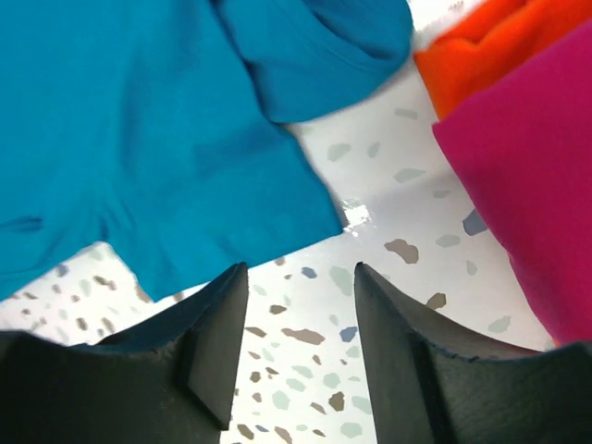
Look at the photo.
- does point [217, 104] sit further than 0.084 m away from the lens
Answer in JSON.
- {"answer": true}
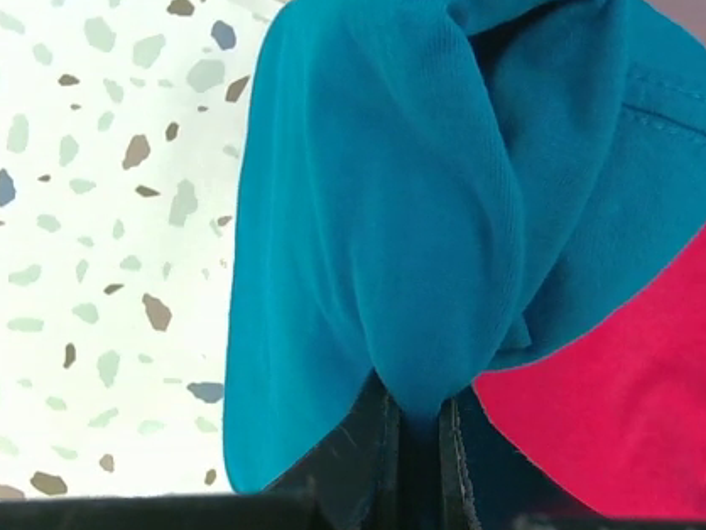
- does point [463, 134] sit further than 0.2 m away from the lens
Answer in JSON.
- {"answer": false}
